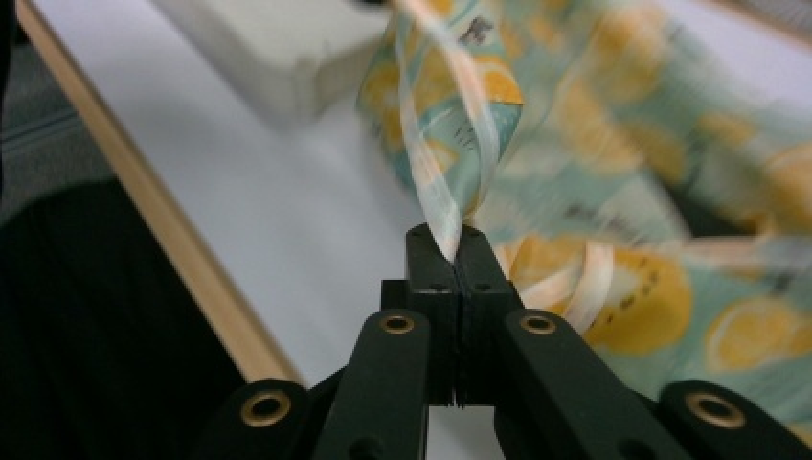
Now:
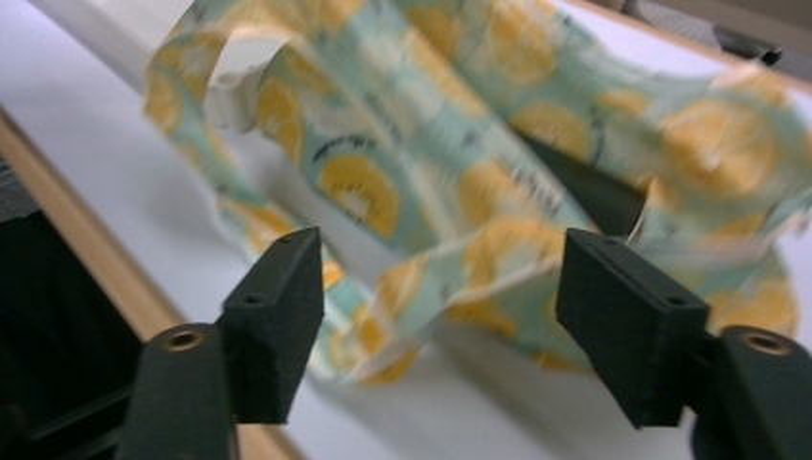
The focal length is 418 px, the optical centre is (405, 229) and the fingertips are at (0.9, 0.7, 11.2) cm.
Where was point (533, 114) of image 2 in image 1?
[628, 130]
